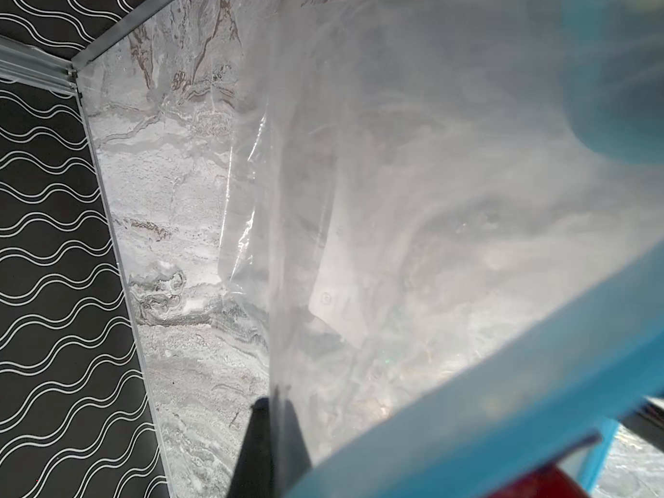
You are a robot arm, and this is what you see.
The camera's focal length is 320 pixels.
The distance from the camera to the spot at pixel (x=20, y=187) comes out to 366 millimeters.
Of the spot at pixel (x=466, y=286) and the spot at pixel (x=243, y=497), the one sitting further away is the spot at pixel (x=466, y=286).
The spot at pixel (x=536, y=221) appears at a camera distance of 294 millimeters.
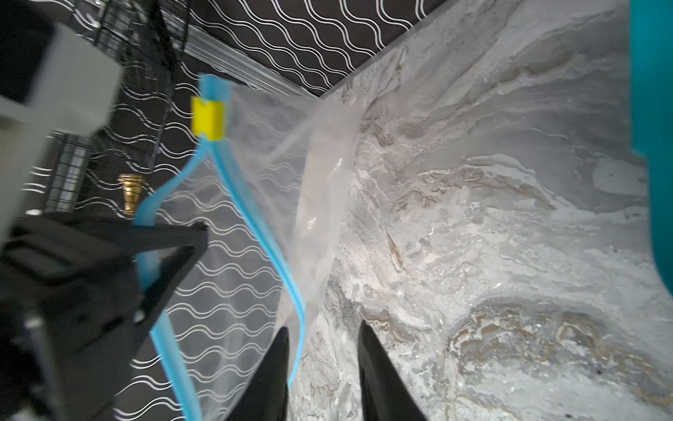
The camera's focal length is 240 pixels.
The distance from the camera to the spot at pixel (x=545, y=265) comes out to 173 millimeters.
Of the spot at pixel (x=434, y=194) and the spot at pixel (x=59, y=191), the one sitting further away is the spot at pixel (x=59, y=191).
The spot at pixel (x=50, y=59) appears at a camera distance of 79 millimeters.
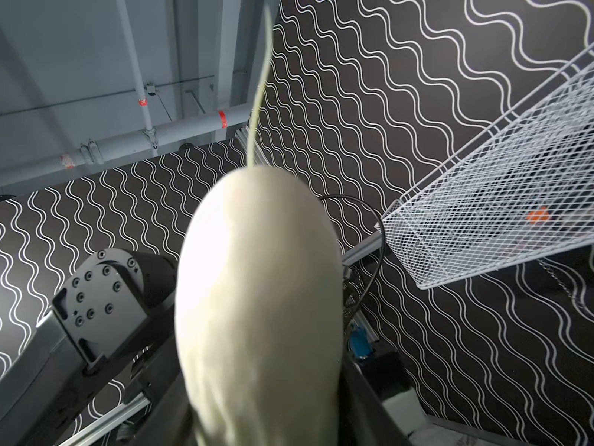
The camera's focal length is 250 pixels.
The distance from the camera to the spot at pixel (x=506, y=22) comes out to 324 millimeters.
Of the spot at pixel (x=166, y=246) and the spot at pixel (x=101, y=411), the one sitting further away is the spot at pixel (x=166, y=246).
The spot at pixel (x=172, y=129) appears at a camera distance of 2263 millimeters.
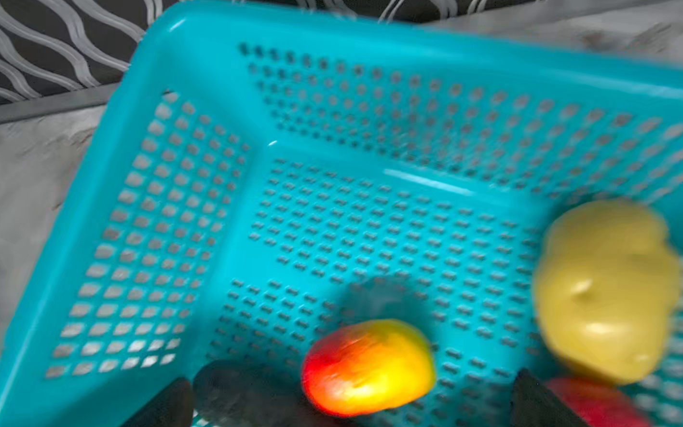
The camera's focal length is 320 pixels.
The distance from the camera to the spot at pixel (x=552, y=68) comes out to 137 millimeters.
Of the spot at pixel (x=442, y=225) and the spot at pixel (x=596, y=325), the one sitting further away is the spot at pixel (x=442, y=225).
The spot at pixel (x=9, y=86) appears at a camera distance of 376 millimeters.
